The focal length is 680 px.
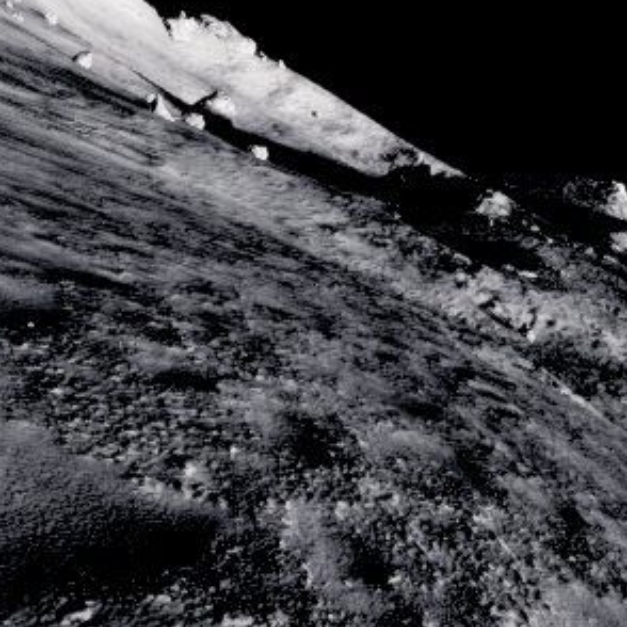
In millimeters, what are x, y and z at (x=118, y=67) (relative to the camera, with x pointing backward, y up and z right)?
(-75951, 28722, -22568)

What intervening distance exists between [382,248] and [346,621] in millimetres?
28011

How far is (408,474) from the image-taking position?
18.6 ft

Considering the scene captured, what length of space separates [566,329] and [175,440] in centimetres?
3010

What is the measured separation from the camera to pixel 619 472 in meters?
10.9

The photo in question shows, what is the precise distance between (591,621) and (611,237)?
210ft

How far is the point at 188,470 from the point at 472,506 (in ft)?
9.10

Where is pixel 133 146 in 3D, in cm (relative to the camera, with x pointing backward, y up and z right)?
(-2572, 653, -690)

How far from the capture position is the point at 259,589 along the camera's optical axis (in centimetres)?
307

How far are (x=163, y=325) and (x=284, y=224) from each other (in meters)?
20.5

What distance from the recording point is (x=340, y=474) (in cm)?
488

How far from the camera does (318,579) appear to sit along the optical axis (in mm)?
3405

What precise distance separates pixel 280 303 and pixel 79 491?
7568mm

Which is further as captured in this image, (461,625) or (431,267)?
(431,267)

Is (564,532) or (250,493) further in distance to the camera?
(564,532)

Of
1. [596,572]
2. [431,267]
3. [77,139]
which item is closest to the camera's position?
[596,572]

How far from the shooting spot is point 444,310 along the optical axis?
2604cm

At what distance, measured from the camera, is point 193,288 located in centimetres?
846

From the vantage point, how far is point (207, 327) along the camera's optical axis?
7.03 m

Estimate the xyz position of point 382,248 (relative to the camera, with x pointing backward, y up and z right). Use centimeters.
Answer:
(-3069, 309, 318)

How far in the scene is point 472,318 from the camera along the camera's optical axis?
2702 cm

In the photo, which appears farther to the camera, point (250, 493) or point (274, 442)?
point (274, 442)

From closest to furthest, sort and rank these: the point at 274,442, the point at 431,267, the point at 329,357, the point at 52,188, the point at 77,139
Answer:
the point at 274,442 → the point at 329,357 → the point at 52,188 → the point at 77,139 → the point at 431,267
